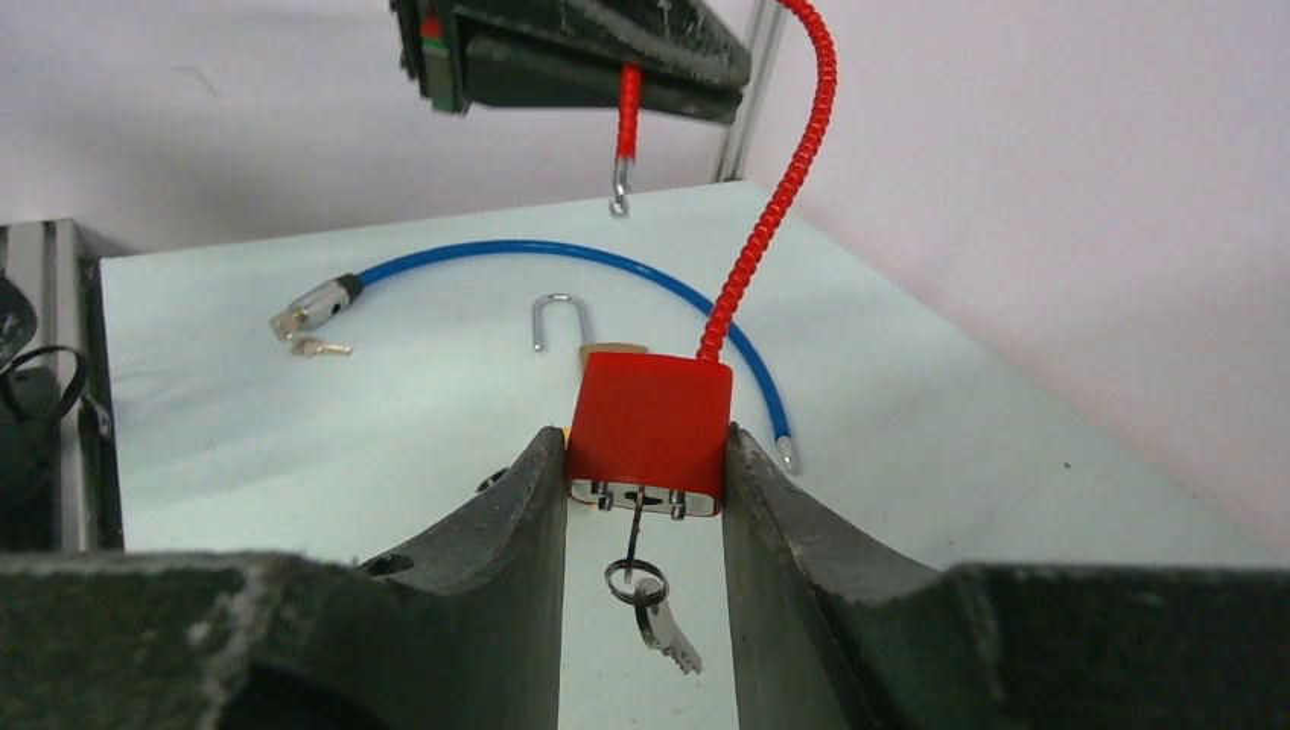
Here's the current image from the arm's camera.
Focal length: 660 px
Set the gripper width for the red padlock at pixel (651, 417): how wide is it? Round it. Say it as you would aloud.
three centimetres
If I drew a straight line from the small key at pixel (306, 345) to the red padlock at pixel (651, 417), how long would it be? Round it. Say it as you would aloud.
forty-three centimetres
